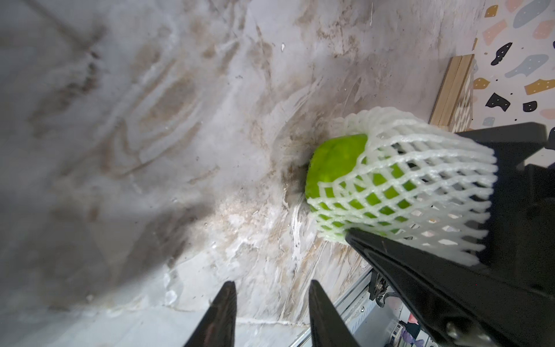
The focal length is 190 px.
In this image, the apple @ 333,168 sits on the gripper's right.
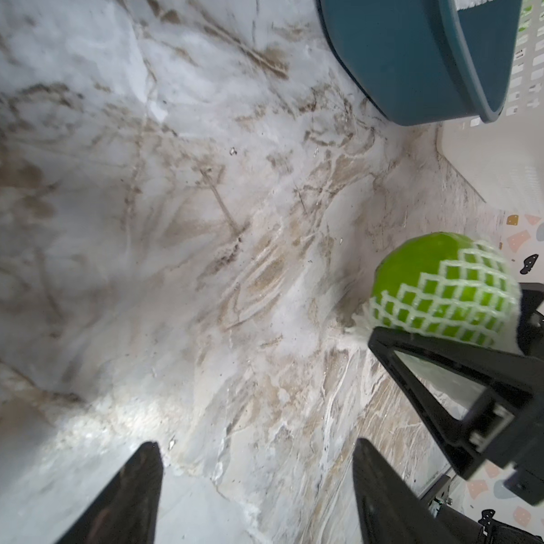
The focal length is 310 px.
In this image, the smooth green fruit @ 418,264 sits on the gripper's right.
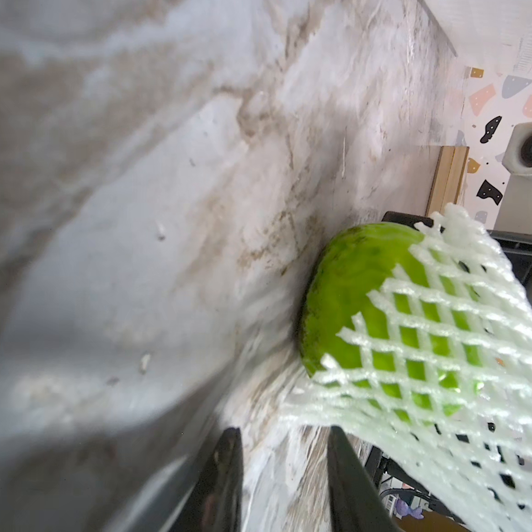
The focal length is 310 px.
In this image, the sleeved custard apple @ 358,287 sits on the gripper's right.
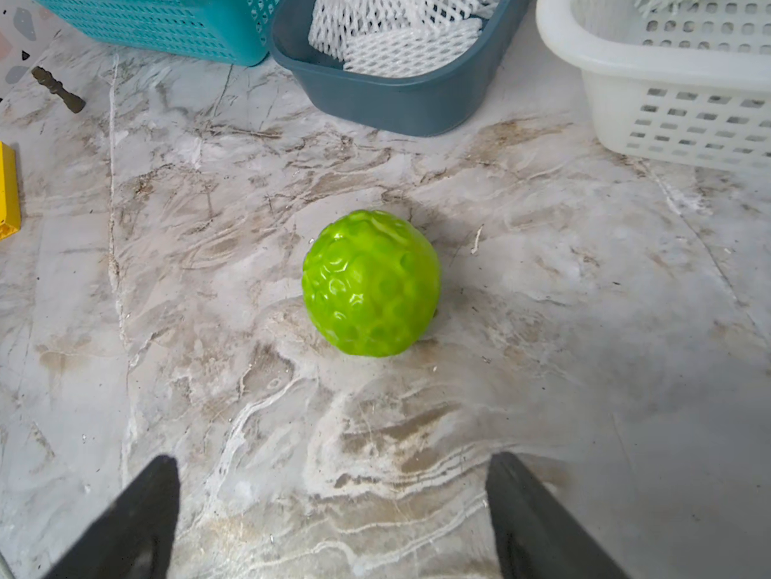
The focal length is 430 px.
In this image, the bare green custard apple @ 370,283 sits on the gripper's right.
